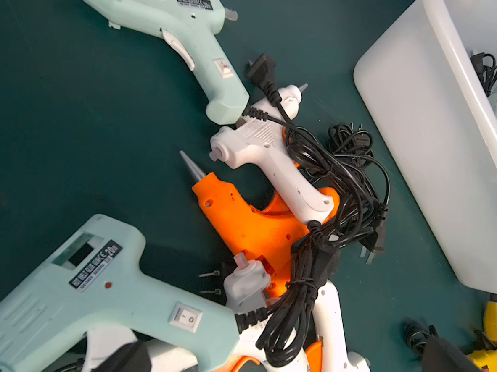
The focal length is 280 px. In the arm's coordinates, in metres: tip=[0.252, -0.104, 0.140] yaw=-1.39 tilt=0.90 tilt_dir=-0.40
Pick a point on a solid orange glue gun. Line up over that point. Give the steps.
Solid orange glue gun: at (261, 233)
Where the gripper would land: (211, 312)
Error right in the image: about 0.044 m
Error up in the image: about 0.044 m
Image right, in the arm's axes = (cos(yaw), sin(yaw)) = (cos(-1.39), sin(-1.39)) = (0.180, -0.984)
Image up, in the arm's axes = (-sin(yaw), cos(yaw)) = (0.984, 0.180)
Move = error right * image right + error up * image up = 0.044 * (0.180, -0.984) + 0.044 * (0.984, 0.180) = (0.051, -0.035) m
Target = tip + move = (0.252, -0.104) + (0.051, -0.035) = (0.303, -0.139) m
Distance to move = sqrt(0.051^2 + (-0.035)^2) = 0.062 m
Lined up before moving (within 0.02 m)? 0.062 >= 0.02, so no
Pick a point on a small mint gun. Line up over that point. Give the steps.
Small mint gun: at (174, 11)
Where the gripper would land: (211, 312)
Error right in the image: about -0.031 m
Error up in the image: about 0.186 m
Image right, in the arm's axes = (cos(yaw), sin(yaw)) = (cos(-1.39), sin(-1.39)) = (0.180, -0.984)
Image up, in the arm's axes = (-sin(yaw), cos(yaw)) = (0.984, 0.180)
Move = error right * image right + error up * image up = -0.031 * (0.180, -0.984) + 0.186 * (0.984, 0.180) = (0.177, 0.064) m
Target = tip + move = (0.252, -0.104) + (0.177, 0.064) = (0.429, -0.040) m
Distance to move = sqrt(0.177^2 + 0.064^2) = 0.188 m
Lined up before moving (within 0.02 m)? 0.188 >= 0.02, so no
